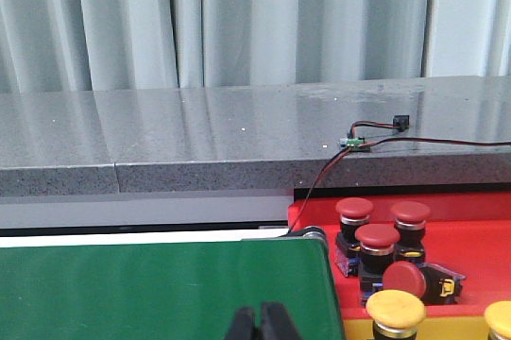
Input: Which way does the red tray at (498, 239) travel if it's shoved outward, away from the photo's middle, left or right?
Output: right
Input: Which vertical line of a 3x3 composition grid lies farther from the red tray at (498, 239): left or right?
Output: left
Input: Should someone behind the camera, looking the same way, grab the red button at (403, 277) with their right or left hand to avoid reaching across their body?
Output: right
